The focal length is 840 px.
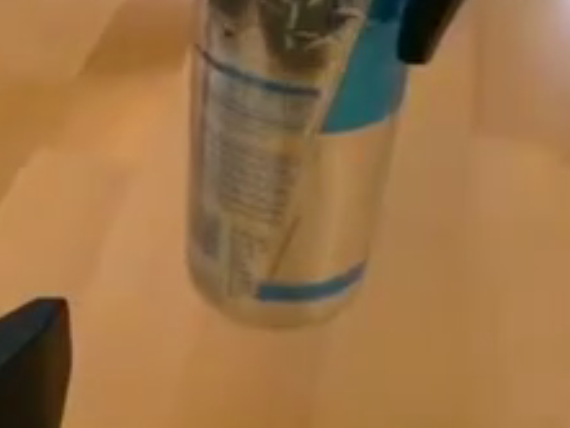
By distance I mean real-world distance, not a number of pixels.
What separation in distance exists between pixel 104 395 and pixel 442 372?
0.382 ft

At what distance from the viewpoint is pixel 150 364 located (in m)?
0.288

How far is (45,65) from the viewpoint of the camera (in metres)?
0.402

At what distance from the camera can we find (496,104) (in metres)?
0.403

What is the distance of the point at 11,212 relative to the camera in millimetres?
333

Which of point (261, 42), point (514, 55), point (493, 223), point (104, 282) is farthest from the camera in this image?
point (514, 55)

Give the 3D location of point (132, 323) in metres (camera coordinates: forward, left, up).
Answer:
(0.300, 0.055, -0.039)

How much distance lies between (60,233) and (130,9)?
0.538 feet

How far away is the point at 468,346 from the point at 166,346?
0.352 ft

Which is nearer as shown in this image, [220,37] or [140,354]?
[220,37]

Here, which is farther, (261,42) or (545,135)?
(545,135)

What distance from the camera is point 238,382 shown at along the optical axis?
286 mm

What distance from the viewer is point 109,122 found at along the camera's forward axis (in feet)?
1.233

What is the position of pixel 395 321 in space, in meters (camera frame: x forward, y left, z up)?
(0.310, -0.040, -0.039)

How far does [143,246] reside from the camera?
1.069ft

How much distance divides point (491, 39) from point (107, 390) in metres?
0.277

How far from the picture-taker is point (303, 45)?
0.164 m

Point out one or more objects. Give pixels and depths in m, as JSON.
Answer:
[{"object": "can", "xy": [290, 24], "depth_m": 0.162}]
